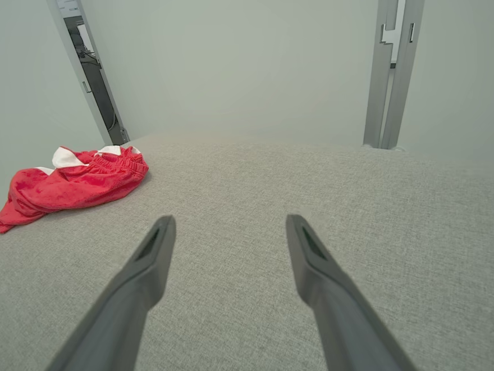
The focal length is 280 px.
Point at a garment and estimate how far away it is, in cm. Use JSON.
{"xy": [71, 186], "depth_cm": 38.4}
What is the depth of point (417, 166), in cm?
34.7
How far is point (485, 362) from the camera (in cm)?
15.5
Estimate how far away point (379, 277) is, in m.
0.214
